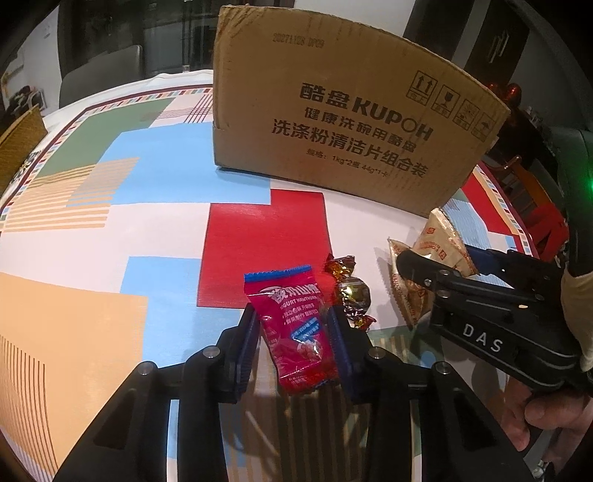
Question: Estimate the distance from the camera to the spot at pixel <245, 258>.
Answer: roughly 15.9 centimeters

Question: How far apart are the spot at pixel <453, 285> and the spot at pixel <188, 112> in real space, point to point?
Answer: roughly 36.9 centimeters

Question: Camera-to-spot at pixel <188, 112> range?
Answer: roughly 26.5 centimeters

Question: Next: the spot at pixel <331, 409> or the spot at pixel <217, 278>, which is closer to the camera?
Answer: the spot at pixel <331, 409>

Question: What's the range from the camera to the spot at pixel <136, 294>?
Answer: roughly 12.9 centimeters

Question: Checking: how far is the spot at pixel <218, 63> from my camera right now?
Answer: roughly 11.4 centimeters

